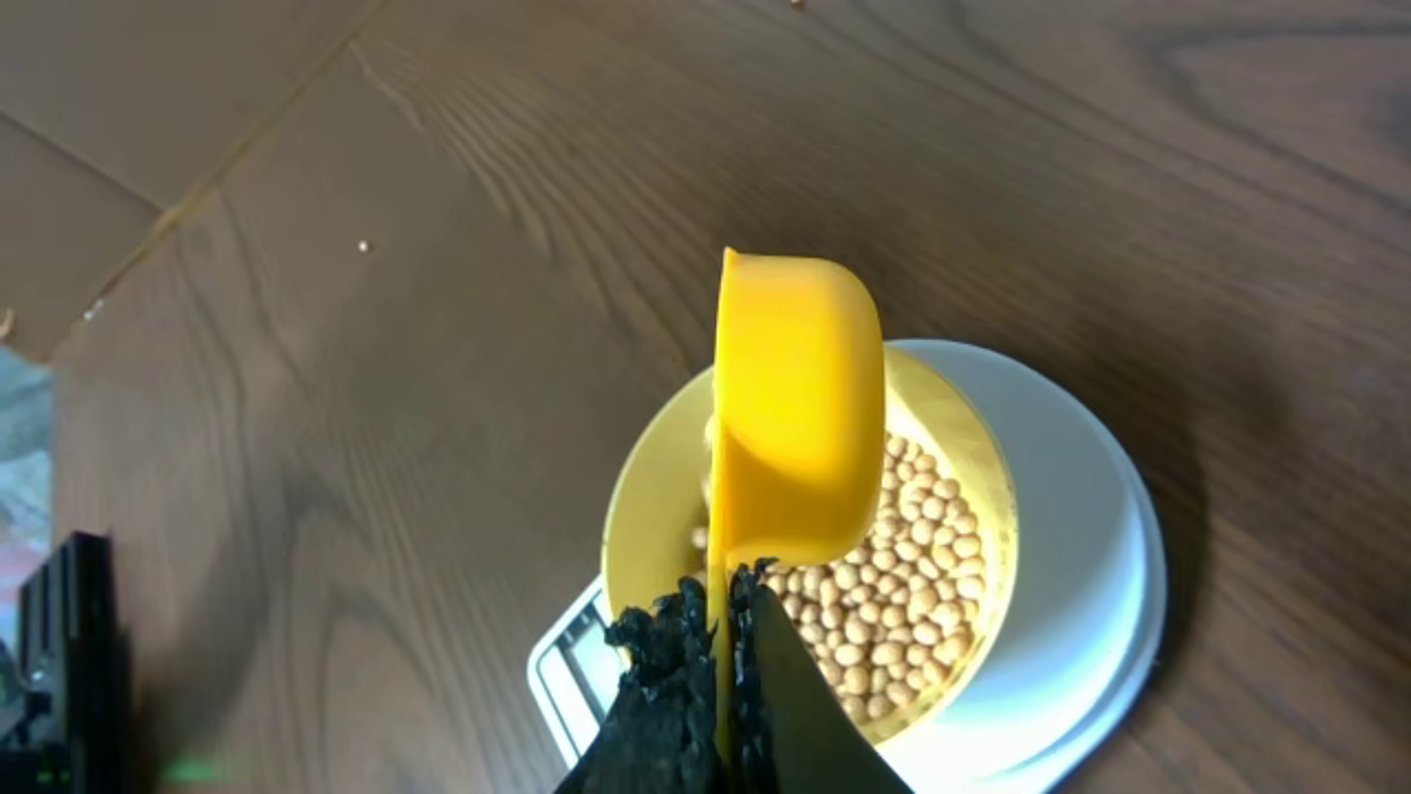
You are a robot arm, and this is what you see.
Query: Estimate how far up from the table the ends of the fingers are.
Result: around 6.9 inches
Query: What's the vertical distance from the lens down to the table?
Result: around 10.4 inches
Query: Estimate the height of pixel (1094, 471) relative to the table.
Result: around 1.6 inches
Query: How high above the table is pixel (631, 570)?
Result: around 2.9 inches
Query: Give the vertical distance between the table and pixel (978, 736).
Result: around 1.5 inches
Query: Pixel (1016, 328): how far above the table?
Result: around 0.0 inches
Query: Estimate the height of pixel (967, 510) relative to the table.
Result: around 1.8 inches
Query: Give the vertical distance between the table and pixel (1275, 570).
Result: around 0.0 inches
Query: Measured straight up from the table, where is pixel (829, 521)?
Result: around 5.6 inches
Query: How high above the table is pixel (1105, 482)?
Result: around 1.6 inches
